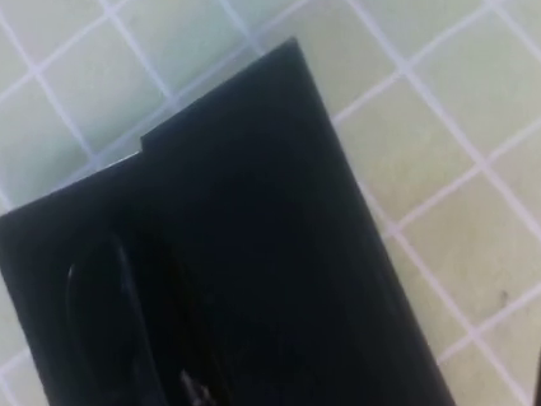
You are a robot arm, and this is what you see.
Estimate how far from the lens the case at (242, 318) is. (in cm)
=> 26.2
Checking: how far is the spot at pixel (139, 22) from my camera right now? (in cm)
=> 35.5
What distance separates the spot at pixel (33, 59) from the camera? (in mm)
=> 365
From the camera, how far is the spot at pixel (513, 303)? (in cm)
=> 28.3
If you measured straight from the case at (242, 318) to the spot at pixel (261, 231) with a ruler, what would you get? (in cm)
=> 3.1
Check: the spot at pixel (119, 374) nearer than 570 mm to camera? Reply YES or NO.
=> YES
